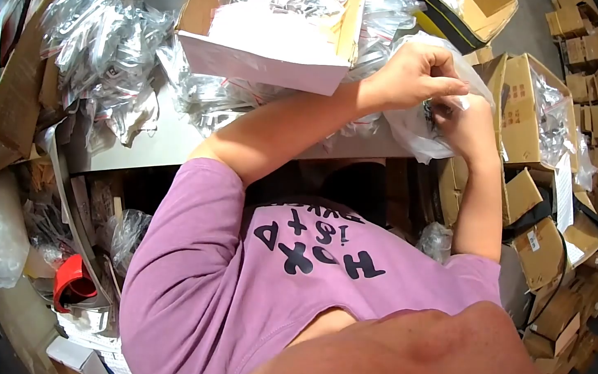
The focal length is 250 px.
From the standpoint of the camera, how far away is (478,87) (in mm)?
264

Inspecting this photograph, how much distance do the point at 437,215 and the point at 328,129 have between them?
52.2 cm

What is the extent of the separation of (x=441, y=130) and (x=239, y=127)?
274 mm

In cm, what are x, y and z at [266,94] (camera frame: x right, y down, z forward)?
(-4.3, -11.6, 30.3)

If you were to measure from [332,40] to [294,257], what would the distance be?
9.48 inches

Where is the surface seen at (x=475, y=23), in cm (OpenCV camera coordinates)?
(36.3, -35.5, 35.8)

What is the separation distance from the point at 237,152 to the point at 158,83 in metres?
0.217

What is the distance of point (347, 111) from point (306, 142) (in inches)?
2.31

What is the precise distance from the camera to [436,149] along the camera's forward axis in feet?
1.007

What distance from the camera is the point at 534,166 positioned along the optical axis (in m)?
0.332

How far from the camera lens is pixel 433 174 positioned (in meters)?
0.623

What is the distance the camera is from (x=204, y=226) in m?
0.220

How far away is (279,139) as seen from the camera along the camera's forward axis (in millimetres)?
276

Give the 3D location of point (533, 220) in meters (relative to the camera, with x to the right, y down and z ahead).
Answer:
(0.419, 0.068, 0.308)

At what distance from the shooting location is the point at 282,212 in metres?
0.316

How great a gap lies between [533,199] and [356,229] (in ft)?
1.180

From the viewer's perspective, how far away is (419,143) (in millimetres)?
303

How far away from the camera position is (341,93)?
10.08 inches
